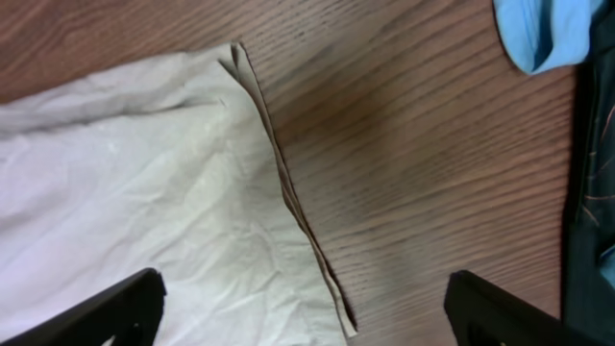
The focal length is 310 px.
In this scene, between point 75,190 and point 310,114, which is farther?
point 75,190

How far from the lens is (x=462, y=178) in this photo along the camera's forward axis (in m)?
0.219

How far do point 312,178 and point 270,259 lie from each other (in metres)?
0.077

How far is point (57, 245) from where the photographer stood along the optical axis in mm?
257

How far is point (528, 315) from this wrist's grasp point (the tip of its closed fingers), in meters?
0.056

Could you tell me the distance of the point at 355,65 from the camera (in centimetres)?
19.9

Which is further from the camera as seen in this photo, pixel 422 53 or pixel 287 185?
pixel 287 185

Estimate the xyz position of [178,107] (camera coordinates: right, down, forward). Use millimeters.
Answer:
(-87, -44, 214)

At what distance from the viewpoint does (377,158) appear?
218 mm

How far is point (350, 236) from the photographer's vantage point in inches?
9.41

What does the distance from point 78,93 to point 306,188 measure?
0.566 ft

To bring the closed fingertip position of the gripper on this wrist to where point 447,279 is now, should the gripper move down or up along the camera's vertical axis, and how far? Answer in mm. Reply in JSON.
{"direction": "down", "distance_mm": 50}

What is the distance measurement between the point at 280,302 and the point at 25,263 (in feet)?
0.724

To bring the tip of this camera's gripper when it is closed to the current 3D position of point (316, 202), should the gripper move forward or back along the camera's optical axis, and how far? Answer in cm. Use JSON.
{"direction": "forward", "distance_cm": 13.6}

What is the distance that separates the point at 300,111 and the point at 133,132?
121 mm

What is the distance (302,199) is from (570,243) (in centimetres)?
19.7

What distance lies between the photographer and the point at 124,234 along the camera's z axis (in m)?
0.250

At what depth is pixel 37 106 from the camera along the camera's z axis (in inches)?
8.63

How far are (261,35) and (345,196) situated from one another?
12.3cm

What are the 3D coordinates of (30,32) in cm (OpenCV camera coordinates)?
(-18.0, -9.2, 20.3)

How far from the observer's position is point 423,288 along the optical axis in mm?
251

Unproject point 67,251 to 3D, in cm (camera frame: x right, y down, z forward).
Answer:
(-19.8, 6.7, 25.8)

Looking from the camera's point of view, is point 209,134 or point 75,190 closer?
point 209,134

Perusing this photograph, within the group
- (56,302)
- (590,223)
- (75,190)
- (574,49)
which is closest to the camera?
(574,49)

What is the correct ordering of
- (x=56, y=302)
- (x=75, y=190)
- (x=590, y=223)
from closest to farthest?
(x=590, y=223) → (x=75, y=190) → (x=56, y=302)

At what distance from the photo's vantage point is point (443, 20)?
0.616ft

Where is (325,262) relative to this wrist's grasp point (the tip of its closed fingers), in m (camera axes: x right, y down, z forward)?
(0.017, 0.038, 0.153)
